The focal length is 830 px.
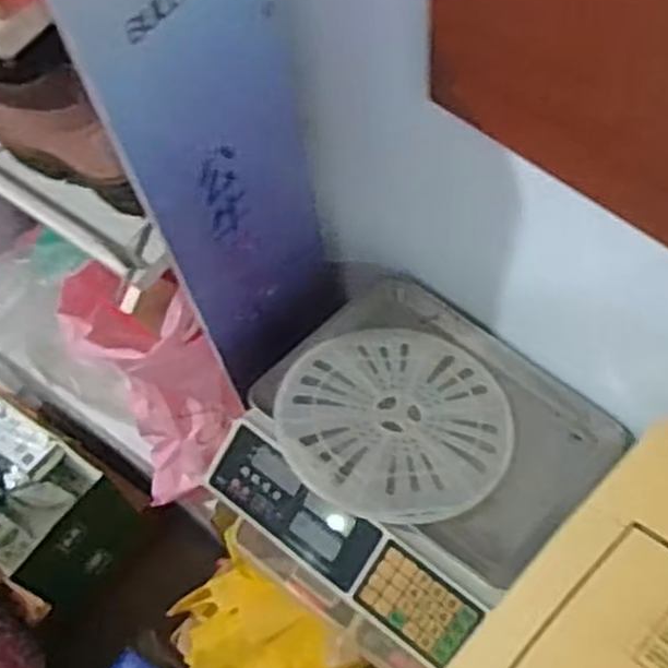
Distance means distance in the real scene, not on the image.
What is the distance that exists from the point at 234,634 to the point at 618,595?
1.989 ft

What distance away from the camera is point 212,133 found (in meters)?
0.73

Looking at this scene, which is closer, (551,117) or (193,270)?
(551,117)

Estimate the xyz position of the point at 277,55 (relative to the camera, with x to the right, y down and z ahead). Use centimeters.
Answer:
(-4.2, -22.7, 74.2)

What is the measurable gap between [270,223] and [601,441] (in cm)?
40.0

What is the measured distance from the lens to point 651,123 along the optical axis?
0.56 meters

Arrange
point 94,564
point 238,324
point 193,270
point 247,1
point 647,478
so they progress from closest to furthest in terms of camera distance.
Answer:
point 647,478 < point 247,1 < point 193,270 < point 238,324 < point 94,564

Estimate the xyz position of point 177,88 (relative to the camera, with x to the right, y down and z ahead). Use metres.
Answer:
(-0.112, -0.177, 0.669)

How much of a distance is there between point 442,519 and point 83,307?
49.3 cm

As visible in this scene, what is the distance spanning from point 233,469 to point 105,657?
589mm

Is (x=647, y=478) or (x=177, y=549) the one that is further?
(x=177, y=549)

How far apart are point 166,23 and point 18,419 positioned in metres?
0.72

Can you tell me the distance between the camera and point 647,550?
53.7 centimetres

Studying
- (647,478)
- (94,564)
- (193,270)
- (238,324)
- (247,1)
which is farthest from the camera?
(94,564)

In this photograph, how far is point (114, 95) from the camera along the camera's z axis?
0.62m

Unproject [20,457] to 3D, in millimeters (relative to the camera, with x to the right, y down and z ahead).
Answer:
(-416, 174, 1171)

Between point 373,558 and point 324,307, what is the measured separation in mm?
325

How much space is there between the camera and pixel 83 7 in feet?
1.86

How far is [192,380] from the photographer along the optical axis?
3.145 ft

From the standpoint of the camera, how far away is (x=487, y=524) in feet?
2.52

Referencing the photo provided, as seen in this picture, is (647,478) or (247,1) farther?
(247,1)

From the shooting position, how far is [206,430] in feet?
3.56

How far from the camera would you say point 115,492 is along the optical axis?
49.42 inches
